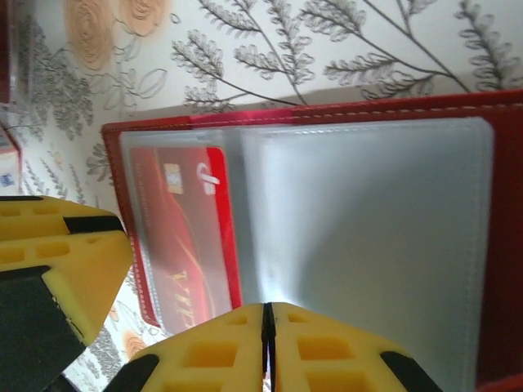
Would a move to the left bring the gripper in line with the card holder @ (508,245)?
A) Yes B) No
B) No
